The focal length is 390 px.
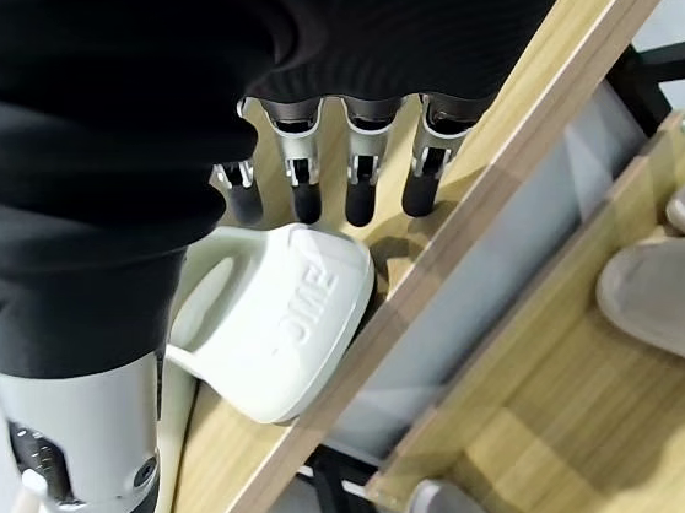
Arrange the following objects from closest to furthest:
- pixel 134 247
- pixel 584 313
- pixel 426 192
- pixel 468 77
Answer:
pixel 134 247 < pixel 468 77 < pixel 426 192 < pixel 584 313

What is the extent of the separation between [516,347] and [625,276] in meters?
0.14

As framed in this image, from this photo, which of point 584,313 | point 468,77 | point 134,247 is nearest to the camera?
point 134,247

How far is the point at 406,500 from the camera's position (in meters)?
0.50

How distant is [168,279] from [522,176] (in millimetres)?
145

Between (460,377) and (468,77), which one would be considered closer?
(468,77)

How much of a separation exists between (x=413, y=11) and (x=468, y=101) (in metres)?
0.04

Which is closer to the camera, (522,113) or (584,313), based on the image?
(522,113)

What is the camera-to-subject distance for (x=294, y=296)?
0.493 feet

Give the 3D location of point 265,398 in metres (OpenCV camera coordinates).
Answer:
(-0.029, 0.054, 0.142)

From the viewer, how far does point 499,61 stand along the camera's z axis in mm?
81

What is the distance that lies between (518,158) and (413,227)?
4.9 centimetres

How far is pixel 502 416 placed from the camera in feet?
1.56

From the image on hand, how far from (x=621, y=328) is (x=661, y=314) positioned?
4.8cm

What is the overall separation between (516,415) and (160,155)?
1.701 ft

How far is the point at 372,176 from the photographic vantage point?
0.14 m

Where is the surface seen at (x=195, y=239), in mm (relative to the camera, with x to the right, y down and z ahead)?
(-25, -3, 67)

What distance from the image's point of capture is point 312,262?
0.15 m

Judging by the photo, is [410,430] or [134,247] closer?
[134,247]

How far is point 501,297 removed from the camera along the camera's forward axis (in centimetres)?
46.5

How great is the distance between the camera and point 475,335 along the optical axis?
478mm

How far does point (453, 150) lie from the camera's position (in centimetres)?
12.7

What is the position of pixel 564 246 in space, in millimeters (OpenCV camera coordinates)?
(259, -11, 458)
